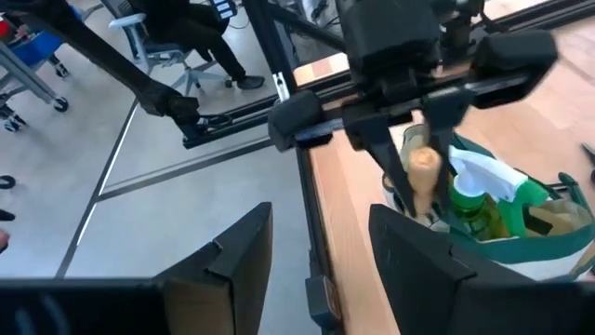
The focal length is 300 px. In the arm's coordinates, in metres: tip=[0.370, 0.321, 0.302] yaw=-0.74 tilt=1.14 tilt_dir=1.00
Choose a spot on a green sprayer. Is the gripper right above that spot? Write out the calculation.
Green sprayer: at (472, 207)
Going straight down, the gripper lands: below the picture
Error right in the picture ~ 0.096 m
Error up in the picture ~ 0.100 m
Picture right, in the arm's axes = (cos(yaw), sin(yaw)) = (cos(-0.74), sin(-0.74)) = (0.738, -0.674)
Picture up, in the arm's axes = (-sin(yaw), cos(yaw)) = (0.674, 0.738)
Move = error right * picture right + error up * picture up = 0.096 * (0.738, -0.674) + 0.100 * (0.674, 0.738) = (0.138, 0.009) m
Target = tip + move = (0.370, 0.321) + (0.138, 0.009) = (0.508, 0.330) m
Distance to move = sqrt(0.138**2 + 0.009**2) = 0.138 m
Lined up (within 0.02 m)? 0.138 >= 0.02, so no
